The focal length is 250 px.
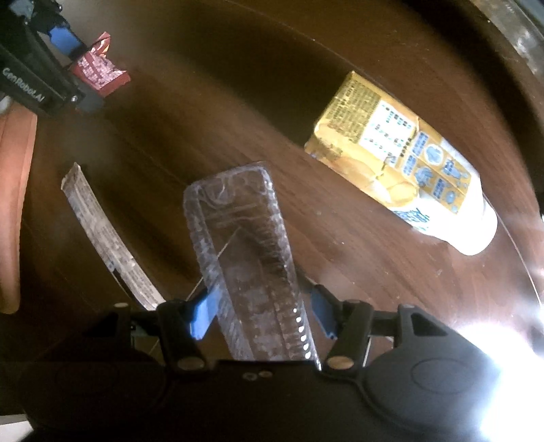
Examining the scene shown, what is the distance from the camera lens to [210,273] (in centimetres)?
11.6

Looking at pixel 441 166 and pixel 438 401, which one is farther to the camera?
pixel 441 166

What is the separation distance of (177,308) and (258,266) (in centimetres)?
4.2

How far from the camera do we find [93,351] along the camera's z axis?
2.07 inches

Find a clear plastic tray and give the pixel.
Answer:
(245,258)

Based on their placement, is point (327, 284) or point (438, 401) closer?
point (438, 401)

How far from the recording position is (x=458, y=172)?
104 mm

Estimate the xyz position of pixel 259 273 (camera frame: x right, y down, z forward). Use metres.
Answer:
(-0.002, 0.020, 0.115)

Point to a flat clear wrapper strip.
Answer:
[105,238]

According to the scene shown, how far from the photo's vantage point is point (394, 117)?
0.351ft

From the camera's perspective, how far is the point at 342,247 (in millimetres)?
177

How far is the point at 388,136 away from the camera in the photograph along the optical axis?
0.11 meters

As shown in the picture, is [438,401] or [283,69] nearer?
[438,401]

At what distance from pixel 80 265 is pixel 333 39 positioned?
11.51 inches

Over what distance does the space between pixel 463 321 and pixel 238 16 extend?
0.34 metres

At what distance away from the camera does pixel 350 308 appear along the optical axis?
0.295 ft

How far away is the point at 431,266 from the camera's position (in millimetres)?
174

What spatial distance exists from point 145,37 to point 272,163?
173 mm

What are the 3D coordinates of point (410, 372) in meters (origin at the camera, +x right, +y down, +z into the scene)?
(0.036, 0.035, 0.047)
